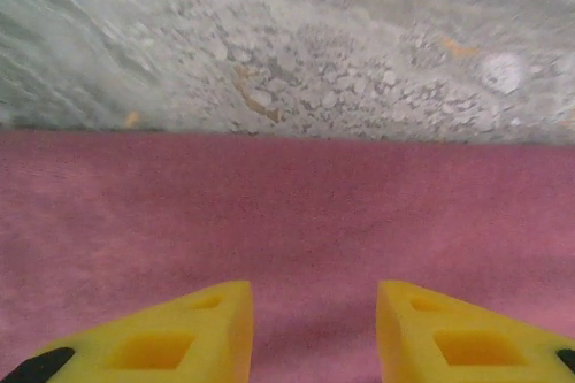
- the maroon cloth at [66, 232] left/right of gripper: left
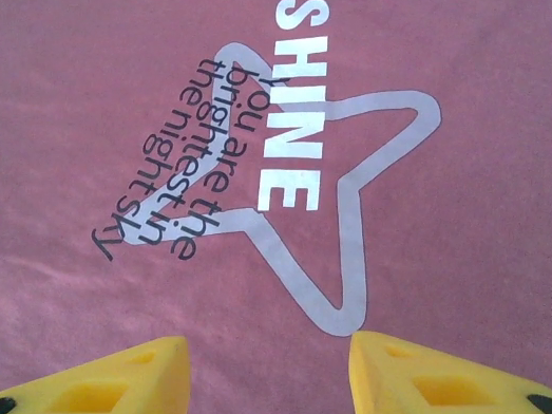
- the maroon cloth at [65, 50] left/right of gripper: left
